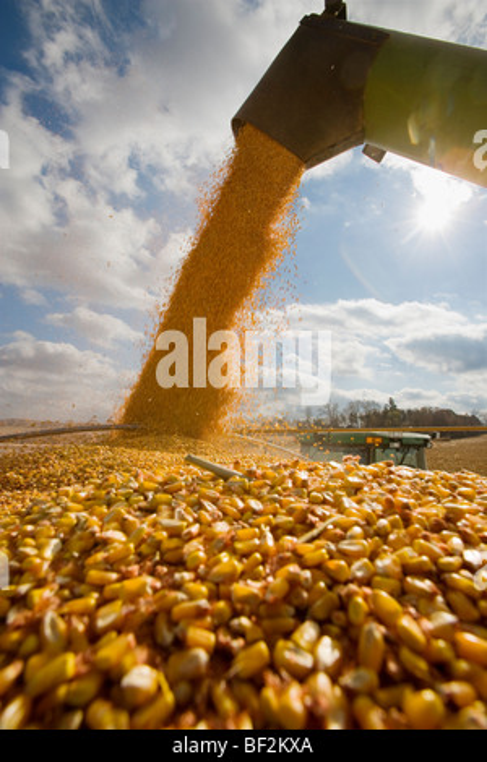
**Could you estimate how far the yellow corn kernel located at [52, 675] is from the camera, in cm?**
roughly 9.1 cm

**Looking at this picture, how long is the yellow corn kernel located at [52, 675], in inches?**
roughly 0.5 in

